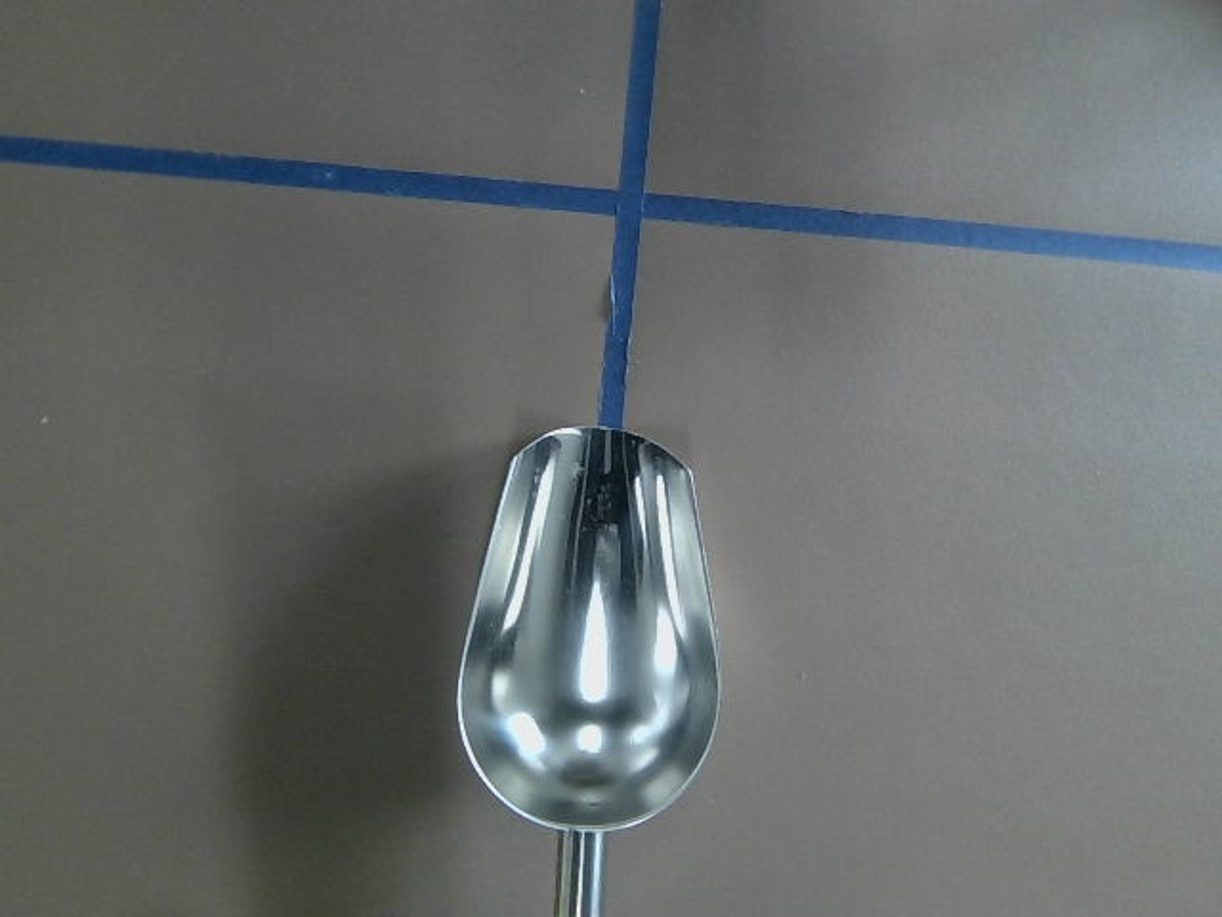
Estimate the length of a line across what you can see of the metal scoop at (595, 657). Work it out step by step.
Real span ~ 14.9 cm
Opposite edges: (561, 829), (639, 437)
Span in the image = sqrt((639 - 561)**2 + (829 - 437)**2) = 400 px
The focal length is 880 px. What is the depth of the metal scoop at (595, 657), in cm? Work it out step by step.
Depth = focal length * real span / span in the image = 880 * 14.9 / 400 = 32.8 cm
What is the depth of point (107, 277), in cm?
34.6
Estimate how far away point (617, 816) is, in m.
0.324
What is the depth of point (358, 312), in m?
0.350
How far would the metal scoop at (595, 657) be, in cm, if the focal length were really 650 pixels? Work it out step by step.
Depth = focal length * real span / span in the image = 650 * 14.9 / 400 = 24.2 cm
